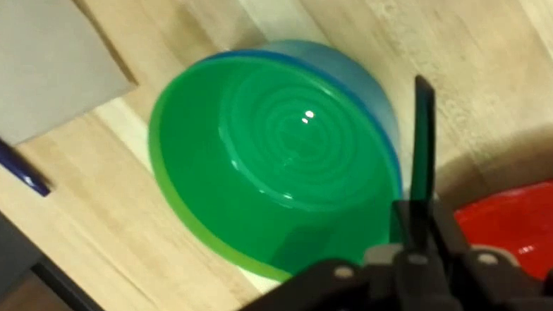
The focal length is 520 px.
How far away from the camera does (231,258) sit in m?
0.272

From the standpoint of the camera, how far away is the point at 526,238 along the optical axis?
0.242 m

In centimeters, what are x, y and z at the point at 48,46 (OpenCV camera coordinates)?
(-13.2, -6.3, 32.2)

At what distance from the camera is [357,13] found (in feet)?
0.765

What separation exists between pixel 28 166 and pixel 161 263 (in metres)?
0.120

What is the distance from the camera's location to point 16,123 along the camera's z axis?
0.374m

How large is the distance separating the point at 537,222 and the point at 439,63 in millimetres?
90

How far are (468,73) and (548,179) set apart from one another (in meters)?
0.067

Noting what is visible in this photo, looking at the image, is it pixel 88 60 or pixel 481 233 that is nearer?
pixel 481 233

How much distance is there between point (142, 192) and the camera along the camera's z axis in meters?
0.361

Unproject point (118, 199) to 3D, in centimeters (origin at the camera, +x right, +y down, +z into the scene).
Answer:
(-11.0, 3.2, 37.5)

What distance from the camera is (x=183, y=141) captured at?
0.264 meters

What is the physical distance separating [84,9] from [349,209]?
0.182 m

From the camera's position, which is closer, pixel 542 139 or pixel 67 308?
pixel 542 139

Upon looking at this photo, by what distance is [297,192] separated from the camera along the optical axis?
11.35 inches

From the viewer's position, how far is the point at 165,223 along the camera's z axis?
367mm

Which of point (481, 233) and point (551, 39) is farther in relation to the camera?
point (481, 233)

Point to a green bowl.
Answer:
(274,159)
